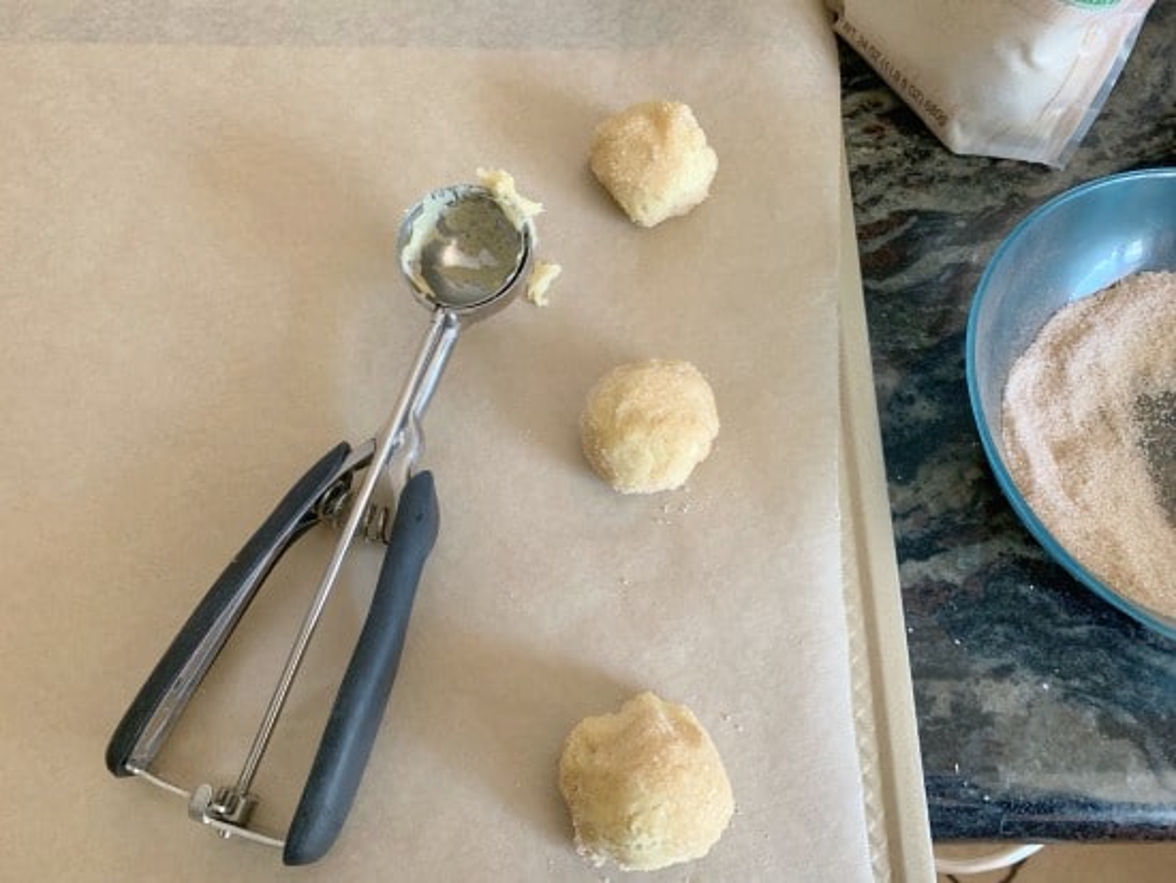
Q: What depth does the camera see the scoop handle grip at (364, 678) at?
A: The camera is 45.4cm from the scoop handle grip at (364, 678).
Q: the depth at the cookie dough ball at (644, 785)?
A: Looks like 45.7cm.
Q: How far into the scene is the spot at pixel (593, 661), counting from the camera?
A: 49.0cm or so.
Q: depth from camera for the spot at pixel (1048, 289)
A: The spot at pixel (1048, 289) sits about 53.6cm away.
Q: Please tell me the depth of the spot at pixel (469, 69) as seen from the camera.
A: 58.1cm or so.
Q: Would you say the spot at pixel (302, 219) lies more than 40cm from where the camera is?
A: Yes.
